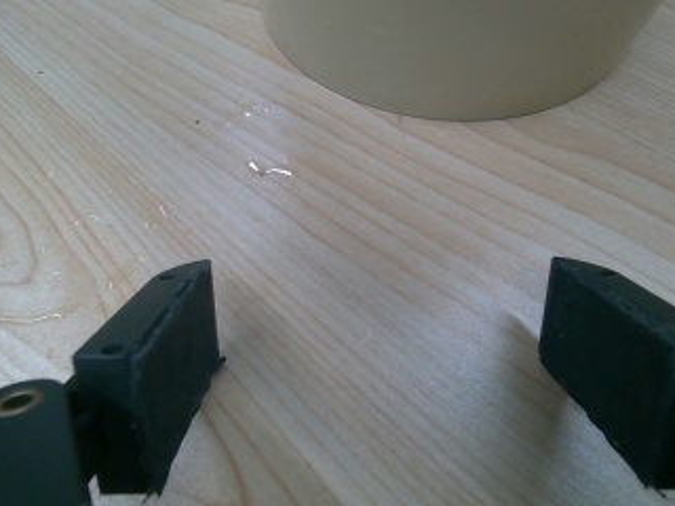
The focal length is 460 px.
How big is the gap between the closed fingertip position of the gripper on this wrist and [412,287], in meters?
0.009

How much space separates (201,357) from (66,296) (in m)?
0.052

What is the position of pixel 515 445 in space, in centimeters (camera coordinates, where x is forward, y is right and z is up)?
(9.4, 3.7, -4.0)

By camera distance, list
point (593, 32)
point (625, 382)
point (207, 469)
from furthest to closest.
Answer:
point (593, 32)
point (207, 469)
point (625, 382)

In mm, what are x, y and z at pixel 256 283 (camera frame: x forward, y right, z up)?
(113, -20, -8)

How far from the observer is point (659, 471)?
0.061 meters

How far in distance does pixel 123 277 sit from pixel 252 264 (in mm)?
32

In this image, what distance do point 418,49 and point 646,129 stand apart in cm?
7.6

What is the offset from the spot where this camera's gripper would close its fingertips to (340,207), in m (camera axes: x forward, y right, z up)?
(0.012, -0.008, 0.019)

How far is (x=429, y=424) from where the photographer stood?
97mm

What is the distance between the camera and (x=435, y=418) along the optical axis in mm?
97

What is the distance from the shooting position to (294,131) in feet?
0.453

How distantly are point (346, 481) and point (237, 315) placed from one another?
0.144 ft

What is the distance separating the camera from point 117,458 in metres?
0.061

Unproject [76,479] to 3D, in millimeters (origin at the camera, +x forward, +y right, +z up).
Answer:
(45, -26, -23)

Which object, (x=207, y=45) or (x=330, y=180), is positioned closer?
(x=330, y=180)

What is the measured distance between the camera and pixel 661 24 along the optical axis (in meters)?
0.162

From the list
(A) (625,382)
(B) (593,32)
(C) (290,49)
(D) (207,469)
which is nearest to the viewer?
(A) (625,382)

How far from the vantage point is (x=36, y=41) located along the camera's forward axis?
160 millimetres

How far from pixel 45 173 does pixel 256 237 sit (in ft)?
0.216

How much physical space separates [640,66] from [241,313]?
151mm

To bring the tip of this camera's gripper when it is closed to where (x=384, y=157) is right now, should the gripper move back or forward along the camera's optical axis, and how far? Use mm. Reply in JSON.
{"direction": "forward", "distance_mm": 20}

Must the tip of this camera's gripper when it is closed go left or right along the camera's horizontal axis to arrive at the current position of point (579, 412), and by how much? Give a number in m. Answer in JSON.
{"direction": "right", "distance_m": 0.043}

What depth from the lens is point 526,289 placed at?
112 millimetres

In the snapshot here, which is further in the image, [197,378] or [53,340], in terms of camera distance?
[53,340]

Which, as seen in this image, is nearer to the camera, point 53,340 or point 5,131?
point 53,340

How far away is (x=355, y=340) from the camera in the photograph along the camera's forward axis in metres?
0.106
